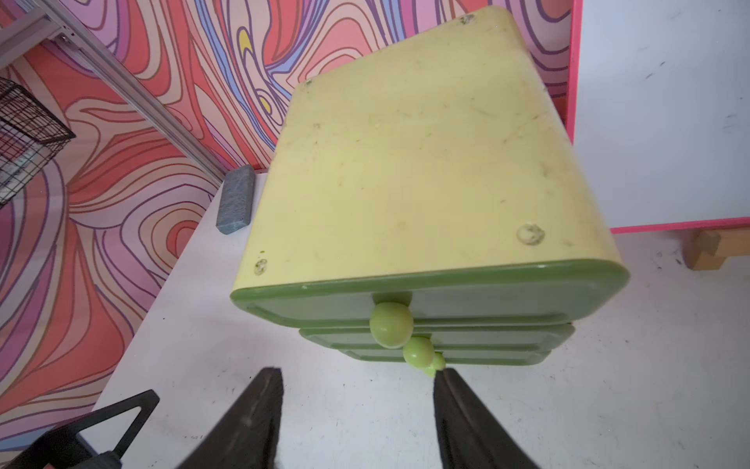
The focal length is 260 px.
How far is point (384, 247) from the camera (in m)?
0.13
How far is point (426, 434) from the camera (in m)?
0.27
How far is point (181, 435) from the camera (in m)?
0.38
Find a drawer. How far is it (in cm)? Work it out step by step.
Location: (422, 162)
Edges: (236, 305), (574, 153)
Apparent size = √((574 - 236)² + (305 - 153)²) = 371 px
Actual size ≈ 19.2 cm
Depth = focal length × actual size / apparent size = 260 × 19.2 / 371 = 13.5 cm
